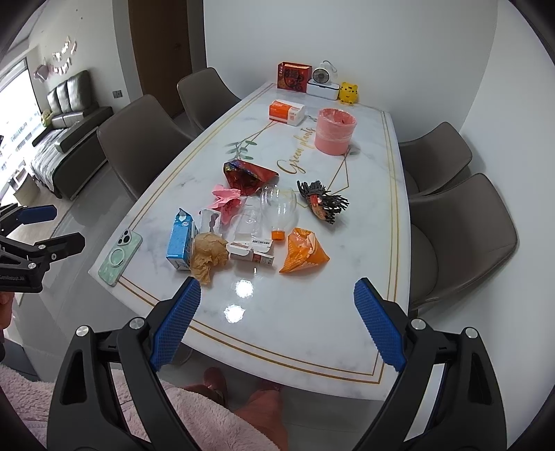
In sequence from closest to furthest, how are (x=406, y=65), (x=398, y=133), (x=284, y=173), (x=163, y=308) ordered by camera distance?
1. (x=163, y=308)
2. (x=284, y=173)
3. (x=406, y=65)
4. (x=398, y=133)

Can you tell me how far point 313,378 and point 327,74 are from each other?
1.301 m

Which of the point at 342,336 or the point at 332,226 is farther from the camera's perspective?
the point at 332,226

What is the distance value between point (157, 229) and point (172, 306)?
0.487 metres

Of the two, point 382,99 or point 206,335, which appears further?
point 382,99

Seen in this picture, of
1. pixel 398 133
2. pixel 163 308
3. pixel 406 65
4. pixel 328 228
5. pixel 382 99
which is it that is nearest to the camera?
pixel 163 308

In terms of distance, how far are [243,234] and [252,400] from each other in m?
0.629

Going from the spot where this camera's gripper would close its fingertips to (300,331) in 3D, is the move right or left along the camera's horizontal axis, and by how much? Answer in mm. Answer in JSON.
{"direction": "right", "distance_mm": 45}

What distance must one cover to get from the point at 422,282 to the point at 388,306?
89.7cm

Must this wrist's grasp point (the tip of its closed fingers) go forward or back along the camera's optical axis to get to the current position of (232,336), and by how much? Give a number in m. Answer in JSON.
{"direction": "forward", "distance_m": 0.236}

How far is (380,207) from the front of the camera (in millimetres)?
572

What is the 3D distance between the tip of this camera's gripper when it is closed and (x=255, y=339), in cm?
30.3

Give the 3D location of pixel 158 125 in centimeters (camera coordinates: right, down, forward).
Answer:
(-61.1, -50.5, 89.1)

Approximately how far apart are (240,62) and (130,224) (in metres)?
1.206

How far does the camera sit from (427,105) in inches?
34.12

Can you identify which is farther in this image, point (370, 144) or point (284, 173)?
point (370, 144)

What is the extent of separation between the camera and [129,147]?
77.9 cm

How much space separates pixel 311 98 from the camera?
3.357 feet

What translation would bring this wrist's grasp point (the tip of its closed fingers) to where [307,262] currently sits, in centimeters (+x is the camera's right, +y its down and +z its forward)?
(5.8, 4.1, 28.6)

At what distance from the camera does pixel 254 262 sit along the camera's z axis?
1.514 ft

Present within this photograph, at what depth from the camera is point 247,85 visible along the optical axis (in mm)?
1208

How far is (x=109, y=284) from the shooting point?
38.7 centimetres

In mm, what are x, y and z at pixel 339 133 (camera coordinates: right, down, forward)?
(202, -289, 623)

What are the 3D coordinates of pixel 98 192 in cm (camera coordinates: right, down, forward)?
(-179.1, -31.6, 155.5)

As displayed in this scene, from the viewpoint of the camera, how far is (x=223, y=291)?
16.46 inches

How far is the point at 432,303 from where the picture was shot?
0.620m

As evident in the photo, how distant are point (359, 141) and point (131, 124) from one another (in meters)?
1.037
